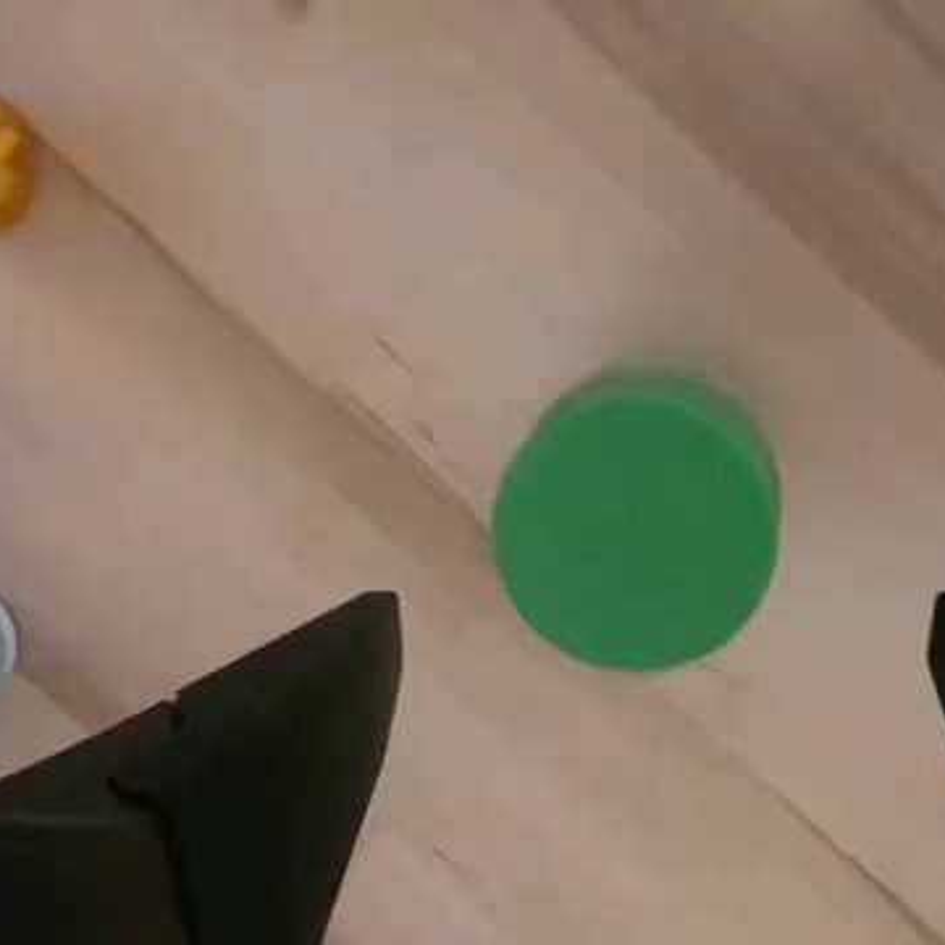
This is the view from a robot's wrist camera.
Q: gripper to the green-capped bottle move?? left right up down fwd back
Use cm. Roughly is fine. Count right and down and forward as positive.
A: (+0, +0, +2)
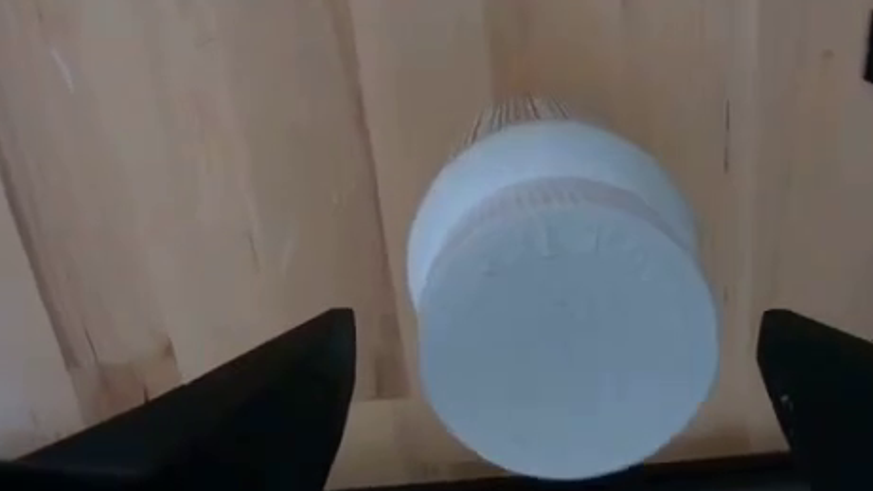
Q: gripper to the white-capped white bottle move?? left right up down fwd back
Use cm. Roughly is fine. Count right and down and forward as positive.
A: (+0, -1, -1)
